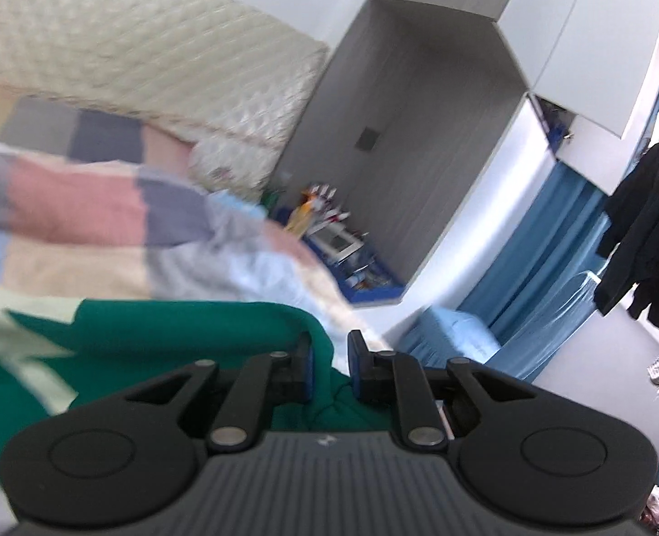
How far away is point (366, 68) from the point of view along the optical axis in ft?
3.60

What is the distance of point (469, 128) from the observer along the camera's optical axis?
3.497ft

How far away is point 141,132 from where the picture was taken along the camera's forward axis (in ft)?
2.30

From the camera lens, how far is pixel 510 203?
1392mm

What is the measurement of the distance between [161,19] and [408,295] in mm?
1239

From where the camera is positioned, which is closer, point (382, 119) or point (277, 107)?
point (277, 107)

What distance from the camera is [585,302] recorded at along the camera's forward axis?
881 mm

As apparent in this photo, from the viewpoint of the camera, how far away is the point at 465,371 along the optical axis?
83 millimetres

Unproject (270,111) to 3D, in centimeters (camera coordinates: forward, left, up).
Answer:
(96.4, 18.7, 49.1)

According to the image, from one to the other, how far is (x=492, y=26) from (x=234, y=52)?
72.0 cm

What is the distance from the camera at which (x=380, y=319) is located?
1.24 m

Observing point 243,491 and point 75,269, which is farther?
point 75,269

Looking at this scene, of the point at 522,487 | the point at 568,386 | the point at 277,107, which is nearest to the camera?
the point at 522,487

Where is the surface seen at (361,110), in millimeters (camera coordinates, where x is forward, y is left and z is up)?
(1208, -124, 614)

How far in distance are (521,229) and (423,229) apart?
2.506 ft

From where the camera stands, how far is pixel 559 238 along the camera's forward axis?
4.742 feet

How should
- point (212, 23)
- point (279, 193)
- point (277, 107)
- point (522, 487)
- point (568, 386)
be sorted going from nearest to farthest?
point (522, 487)
point (212, 23)
point (277, 107)
point (279, 193)
point (568, 386)

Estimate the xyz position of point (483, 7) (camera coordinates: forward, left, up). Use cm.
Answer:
(61.3, -40.8, 67.7)

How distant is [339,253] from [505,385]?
1.05m

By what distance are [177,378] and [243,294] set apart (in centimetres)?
50.9

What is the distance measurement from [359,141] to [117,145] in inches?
37.28

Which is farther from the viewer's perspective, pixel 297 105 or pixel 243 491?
pixel 297 105

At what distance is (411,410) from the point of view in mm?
65
